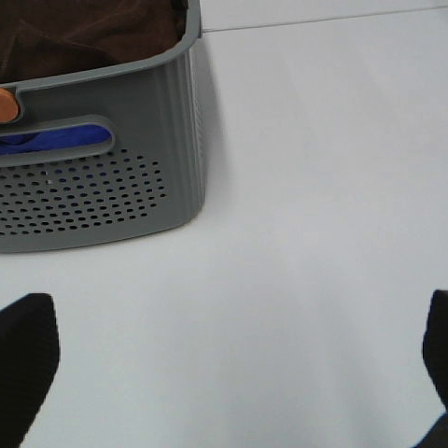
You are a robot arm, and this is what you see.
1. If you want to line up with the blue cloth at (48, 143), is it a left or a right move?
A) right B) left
B
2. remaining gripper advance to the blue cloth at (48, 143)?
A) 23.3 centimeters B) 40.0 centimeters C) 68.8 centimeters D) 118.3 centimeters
A
